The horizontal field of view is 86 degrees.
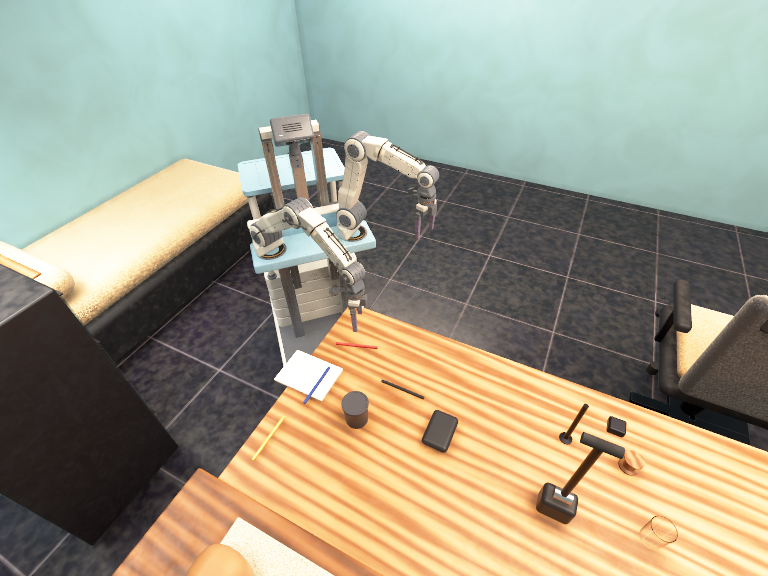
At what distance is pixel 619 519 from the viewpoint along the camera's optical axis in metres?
1.248

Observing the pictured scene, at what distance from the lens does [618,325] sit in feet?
9.105

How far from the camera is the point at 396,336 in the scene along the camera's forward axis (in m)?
1.770

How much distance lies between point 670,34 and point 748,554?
331.6 cm

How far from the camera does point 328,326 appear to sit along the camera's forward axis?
251.1 centimetres

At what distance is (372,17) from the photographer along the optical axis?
3.814 m

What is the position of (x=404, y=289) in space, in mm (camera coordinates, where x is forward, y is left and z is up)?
(3051, -152, -11)

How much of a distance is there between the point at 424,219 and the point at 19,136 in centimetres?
281.3

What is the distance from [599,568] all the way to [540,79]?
3.569 m

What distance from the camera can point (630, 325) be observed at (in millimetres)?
2774

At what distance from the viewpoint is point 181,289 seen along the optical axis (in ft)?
9.151

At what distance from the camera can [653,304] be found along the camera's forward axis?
291.0 centimetres

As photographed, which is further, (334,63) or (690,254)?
(334,63)

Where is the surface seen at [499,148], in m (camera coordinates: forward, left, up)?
(4.061, -1.138, 1.374)

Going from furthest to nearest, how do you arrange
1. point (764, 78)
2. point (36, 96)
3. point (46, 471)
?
point (764, 78) > point (36, 96) > point (46, 471)

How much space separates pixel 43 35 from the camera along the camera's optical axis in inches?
92.76

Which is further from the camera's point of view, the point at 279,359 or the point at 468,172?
the point at 468,172

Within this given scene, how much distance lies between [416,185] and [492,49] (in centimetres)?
132.4

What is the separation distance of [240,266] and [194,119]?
1.315 metres

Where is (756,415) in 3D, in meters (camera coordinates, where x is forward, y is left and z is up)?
(1.594, -1.440, -0.493)

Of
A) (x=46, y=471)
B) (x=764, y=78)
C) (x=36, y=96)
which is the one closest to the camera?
(x=46, y=471)

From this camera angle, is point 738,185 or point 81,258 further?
point 738,185

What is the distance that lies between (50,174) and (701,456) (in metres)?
3.624
